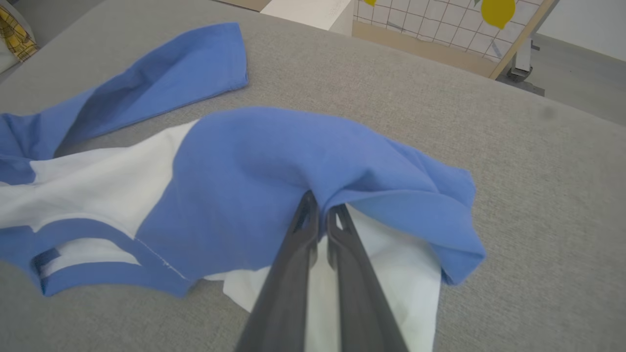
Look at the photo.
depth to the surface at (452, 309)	164 millimeters
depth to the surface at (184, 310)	171 millimeters
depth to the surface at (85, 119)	235 millimeters
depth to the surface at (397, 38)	700 millimeters
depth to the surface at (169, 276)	172 millimeters
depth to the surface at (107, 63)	288 millimeters
